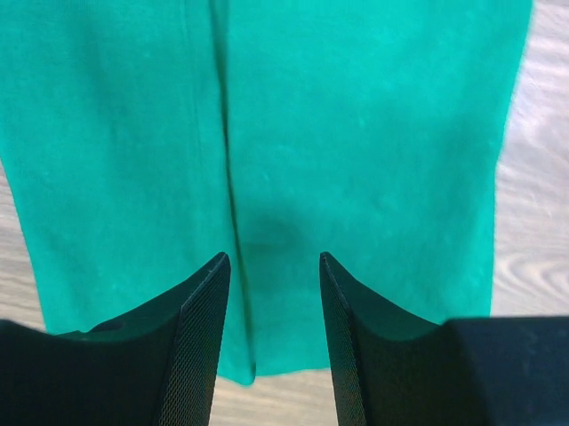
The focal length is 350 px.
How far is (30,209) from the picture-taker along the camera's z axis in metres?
0.166

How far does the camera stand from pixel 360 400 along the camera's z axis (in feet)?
0.227

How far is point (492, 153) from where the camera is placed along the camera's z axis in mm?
168

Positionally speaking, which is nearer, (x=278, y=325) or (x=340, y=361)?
(x=340, y=361)

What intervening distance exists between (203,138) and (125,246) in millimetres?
68

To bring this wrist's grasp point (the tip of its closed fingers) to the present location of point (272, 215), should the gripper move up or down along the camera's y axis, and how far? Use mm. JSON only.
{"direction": "up", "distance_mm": 19}

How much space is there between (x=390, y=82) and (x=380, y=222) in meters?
0.066

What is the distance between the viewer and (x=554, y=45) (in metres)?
0.154

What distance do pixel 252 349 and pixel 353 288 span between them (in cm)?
12.0

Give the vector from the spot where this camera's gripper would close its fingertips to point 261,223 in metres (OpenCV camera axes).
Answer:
(-0.006, -0.016, 0.024)

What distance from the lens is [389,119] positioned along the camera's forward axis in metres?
0.161

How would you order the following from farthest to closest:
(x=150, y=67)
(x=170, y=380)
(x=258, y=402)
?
(x=258, y=402) > (x=150, y=67) > (x=170, y=380)

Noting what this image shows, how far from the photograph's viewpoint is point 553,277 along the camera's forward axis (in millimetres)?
191

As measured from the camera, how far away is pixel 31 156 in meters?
0.158

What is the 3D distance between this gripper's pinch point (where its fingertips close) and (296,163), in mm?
48

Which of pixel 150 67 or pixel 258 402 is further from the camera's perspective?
pixel 258 402

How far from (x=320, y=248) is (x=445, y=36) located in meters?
0.112

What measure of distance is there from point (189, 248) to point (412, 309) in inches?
4.89

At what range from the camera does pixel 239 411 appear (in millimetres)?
217

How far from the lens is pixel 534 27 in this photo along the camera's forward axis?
15.2cm

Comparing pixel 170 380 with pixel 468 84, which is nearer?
pixel 170 380

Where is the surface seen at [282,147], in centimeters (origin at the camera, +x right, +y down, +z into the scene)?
(-0.2, -3.1, 16.3)

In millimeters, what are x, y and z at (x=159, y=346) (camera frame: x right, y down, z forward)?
(-26, 27, 70)

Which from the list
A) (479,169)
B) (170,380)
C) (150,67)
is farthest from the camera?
(479,169)

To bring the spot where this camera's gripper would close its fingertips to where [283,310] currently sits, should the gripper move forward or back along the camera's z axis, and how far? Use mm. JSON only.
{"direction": "forward", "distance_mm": 40}

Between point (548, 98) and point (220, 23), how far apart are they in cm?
15.3

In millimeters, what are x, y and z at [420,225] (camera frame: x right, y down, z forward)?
(67, 6, 175)
